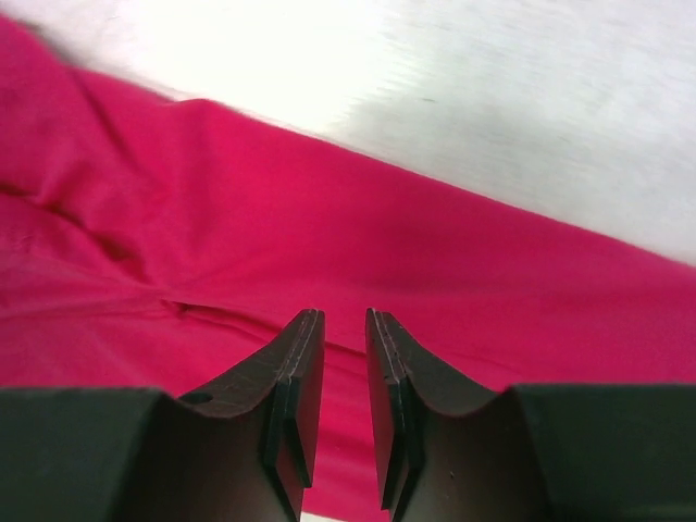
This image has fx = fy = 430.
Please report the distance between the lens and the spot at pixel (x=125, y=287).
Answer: 214 millimetres
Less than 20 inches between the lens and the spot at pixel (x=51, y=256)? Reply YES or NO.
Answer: YES
